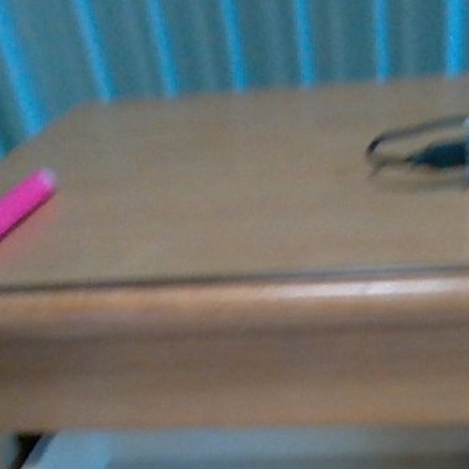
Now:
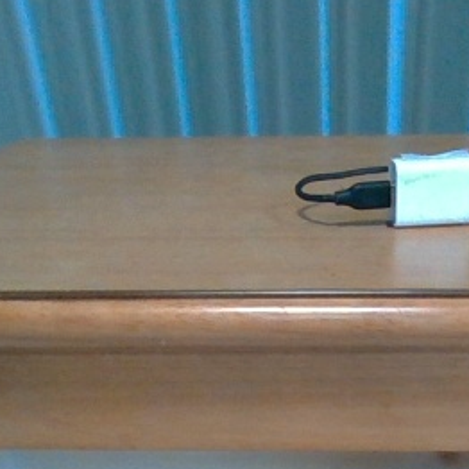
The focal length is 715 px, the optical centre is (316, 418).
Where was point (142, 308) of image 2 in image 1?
[223, 293]
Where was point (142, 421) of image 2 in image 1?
[225, 401]
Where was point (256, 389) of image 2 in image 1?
[338, 367]
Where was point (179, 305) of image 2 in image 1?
[260, 288]
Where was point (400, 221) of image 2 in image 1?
out of view
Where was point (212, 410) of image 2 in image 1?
[294, 389]
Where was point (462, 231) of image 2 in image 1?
out of view
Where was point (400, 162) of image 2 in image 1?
out of view
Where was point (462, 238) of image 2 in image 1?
out of view
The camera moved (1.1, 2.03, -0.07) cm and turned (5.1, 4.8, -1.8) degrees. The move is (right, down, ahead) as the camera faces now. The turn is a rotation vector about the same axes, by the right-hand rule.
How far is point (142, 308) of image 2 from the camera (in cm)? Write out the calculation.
Match in image 1: (223, 293)
Lens distortion: small
With the camera's turn undone = (223, 293) rotated by (-5.1, -4.8, 1.8) degrees = (166, 353)
Shift in y = 353 - 308 = 45 px
Pixels from centre = 353 - 418 = -65 px
Depth = (focal length * move down - pixels from centre * move ahead) / shift = (715 * 2.03 - (-65) * (-0.07)) / 45 = (1451.45 - 4.55) / 45 = 1446.9 / 45 = 32.2 cm
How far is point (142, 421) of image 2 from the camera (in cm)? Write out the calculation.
Match in image 1: (225, 401)
Lens distortion: small
With the camera's turn undone = (225, 401) rotated by (-5.1, -4.8, 1.8) degrees = (163, 461)
Shift in y = 461 - 421 = 40 px
Pixels from centre = 461 - 418 = 43 px
Depth = (focal length * move down - pixels from centre * move ahead) / shift = (715 * 2.03 - 43 * (-0.07)) / 40 = (1451.45 - (-3.01)) / 40 = 1454.46 / 40 = 36.4 cm
